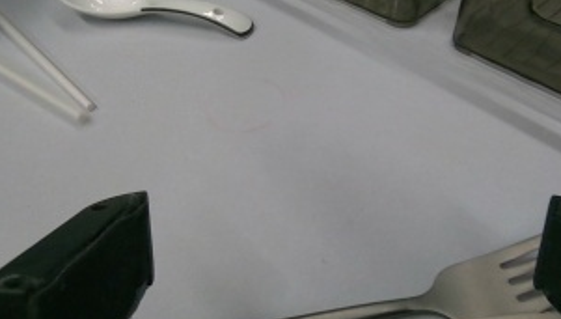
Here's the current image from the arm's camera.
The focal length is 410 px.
Of the spot at pixel (371,308) and the spot at pixel (114,4), the shallower in depth is the spot at pixel (371,308).
The depth gap between the spot at pixel (28,215) and the farther spot at pixel (437,51) is 1.4 in.
In the comparison between the spot at pixel (295,12) and the spot at pixel (230,219), the closer to the camera is the spot at pixel (230,219).
